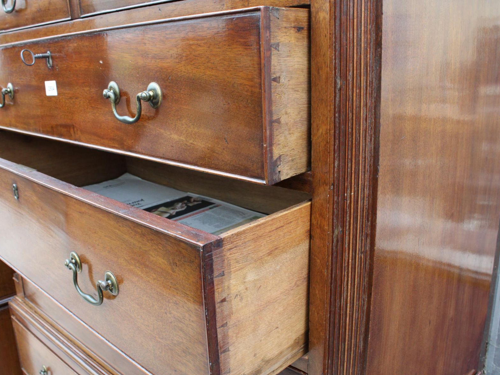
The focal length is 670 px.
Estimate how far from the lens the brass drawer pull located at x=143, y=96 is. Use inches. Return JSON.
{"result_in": 44.4}
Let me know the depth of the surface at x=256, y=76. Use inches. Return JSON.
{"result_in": 38.0}
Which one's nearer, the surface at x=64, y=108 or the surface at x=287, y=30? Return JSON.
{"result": "surface at x=287, y=30"}
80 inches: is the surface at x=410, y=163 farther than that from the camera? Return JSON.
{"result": false}
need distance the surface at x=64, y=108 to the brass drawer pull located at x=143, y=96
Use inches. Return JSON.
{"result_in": 12.8}
